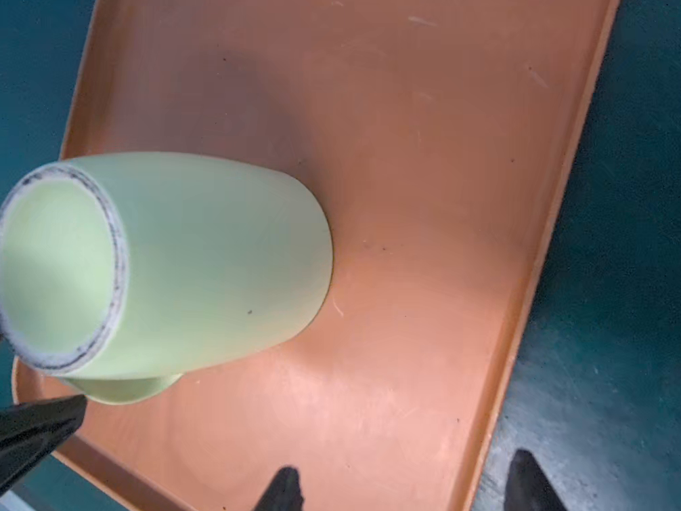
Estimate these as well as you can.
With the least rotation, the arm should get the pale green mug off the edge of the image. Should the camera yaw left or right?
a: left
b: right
b
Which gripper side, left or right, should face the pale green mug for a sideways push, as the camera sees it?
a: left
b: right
a
